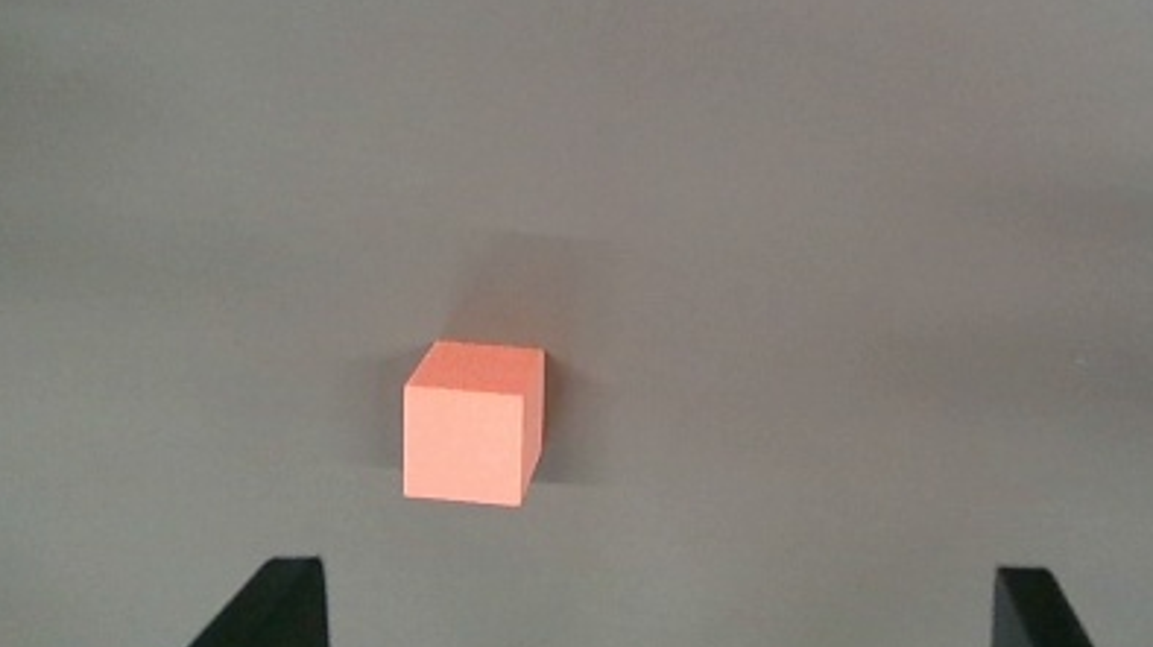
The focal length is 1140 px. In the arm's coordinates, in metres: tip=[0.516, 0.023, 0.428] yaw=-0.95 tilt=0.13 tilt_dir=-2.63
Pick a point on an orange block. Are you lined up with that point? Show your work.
Orange block: pixel (475, 425)
Spot straight below the gripper: (726, 85)
Offset right in the picture ≈ -0.128 m
Offset up in the picture ≈ -0.164 m
Picture right, in the arm's axes = (cos(yaw), sin(yaw)) = (cos(-0.95), sin(-0.95)) = (0.582, -0.813)
Picture up, in the arm's axes = (-sin(yaw), cos(yaw)) = (0.813, 0.582)
Move = offset right × picture right + offset up × picture up = -0.128 × (0.582, -0.813) + (-0.164) × (0.813, 0.582) = (-0.208, 0.009) m
New position = tip + move = (0.516, 0.023) + (-0.208, 0.009) = (0.308, 0.032) m
Distance to move = √((-0.208)² + 0.009²) = 0.208 m
Lined up (within 0.02 m)? 0.208 ≥ 0.02, so no
